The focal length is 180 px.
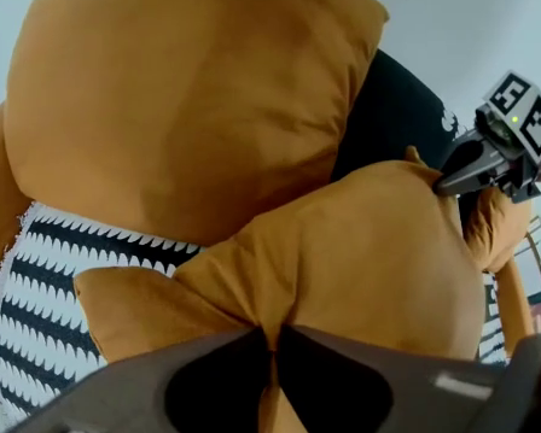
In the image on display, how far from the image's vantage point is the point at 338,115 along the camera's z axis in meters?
0.180

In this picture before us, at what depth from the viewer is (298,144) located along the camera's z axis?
0.572 ft

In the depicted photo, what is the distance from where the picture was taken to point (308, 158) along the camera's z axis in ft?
0.618

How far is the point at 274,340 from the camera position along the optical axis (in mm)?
94

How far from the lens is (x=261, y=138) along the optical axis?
0.172 meters

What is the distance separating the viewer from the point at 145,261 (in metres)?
0.210

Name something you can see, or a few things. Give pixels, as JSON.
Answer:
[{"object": "black-and-white patterned cushion", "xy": [45, 285]}]

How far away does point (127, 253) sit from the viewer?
0.676 feet
